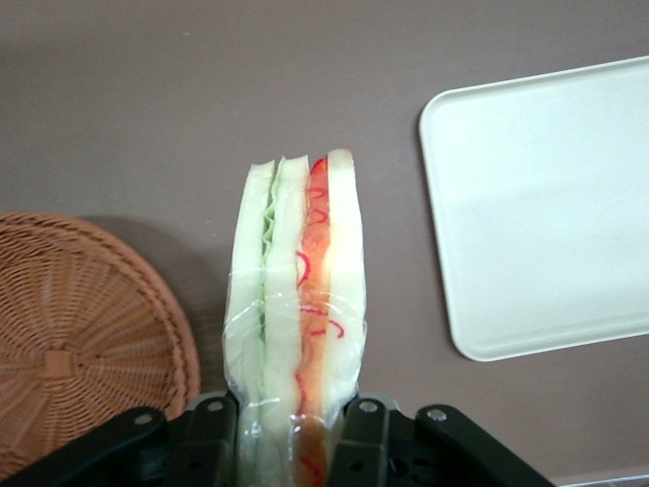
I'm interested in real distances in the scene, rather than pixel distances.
> From point (475, 66), how far is point (312, 117)? No need to be exact.
165 mm
> What's the distance to point (254, 425) from the camera position? No need to be exact.
114 mm
> In this picture, how far from the camera is point (454, 376)? No need to be exact.
396 mm
> How far off is point (536, 318) from whoever took this picture? No need to be exact.
390 mm
> Find the distance between point (415, 291) and the camera. No need to be exact.
391 mm
